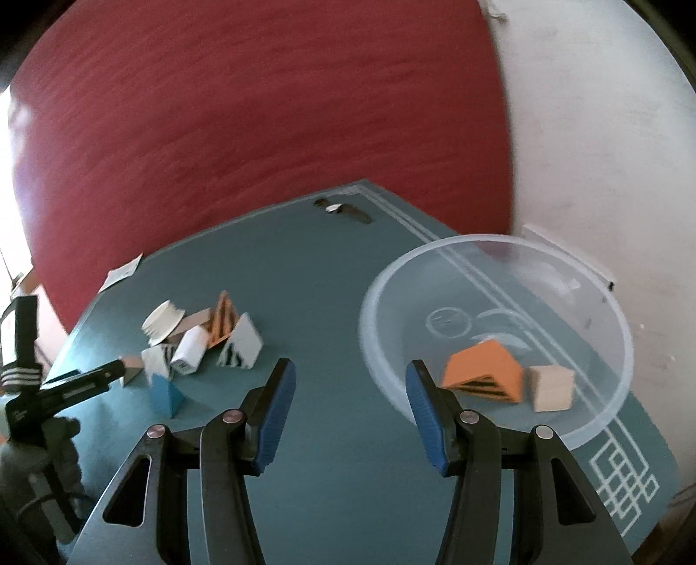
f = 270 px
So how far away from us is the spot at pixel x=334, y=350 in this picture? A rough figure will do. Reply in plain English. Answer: Relative to the camera, the spot at pixel x=334, y=350 sits at a depth of 22 cm.
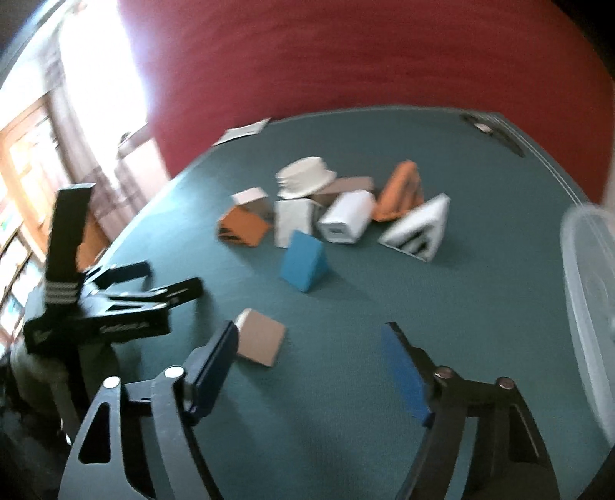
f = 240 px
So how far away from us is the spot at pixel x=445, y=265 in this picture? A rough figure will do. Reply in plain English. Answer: Relative to the camera, the spot at pixel x=445, y=265 sits at a depth of 16 cm.
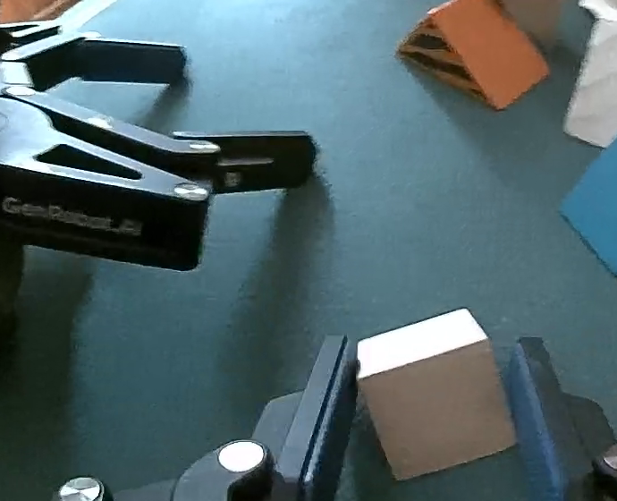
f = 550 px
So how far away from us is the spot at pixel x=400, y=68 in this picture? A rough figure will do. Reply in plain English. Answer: Relative to the camera, the spot at pixel x=400, y=68 sits at a depth of 21 cm.
